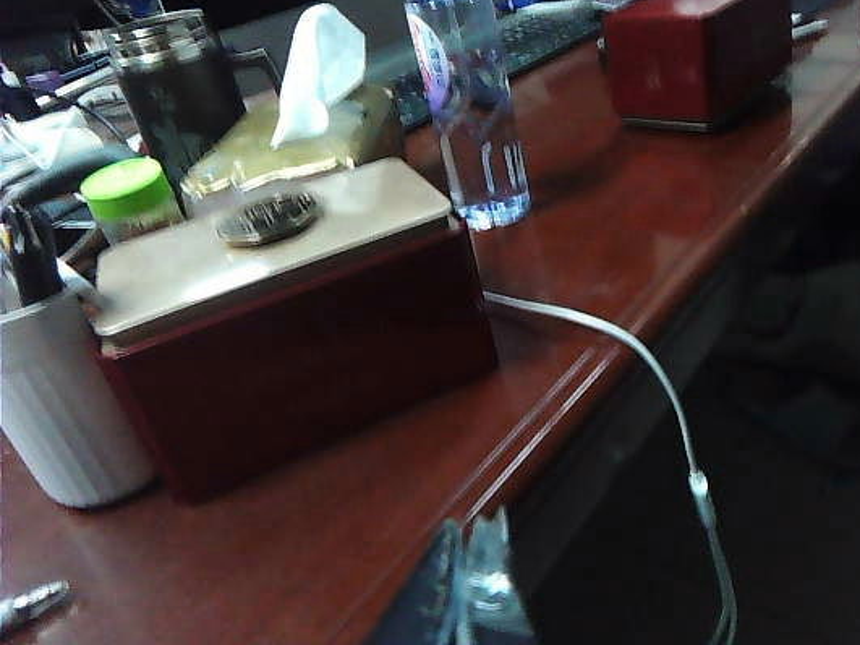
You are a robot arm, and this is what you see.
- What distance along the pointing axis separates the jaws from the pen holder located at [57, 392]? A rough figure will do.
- 163 millimetres.
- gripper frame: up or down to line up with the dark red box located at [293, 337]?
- Down.
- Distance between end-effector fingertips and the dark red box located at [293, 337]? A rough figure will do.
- 239 millimetres.
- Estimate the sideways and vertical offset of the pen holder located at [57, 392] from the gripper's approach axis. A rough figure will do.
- Left by 187 millimetres and down by 125 millimetres.
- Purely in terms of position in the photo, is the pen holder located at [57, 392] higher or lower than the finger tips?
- Higher.
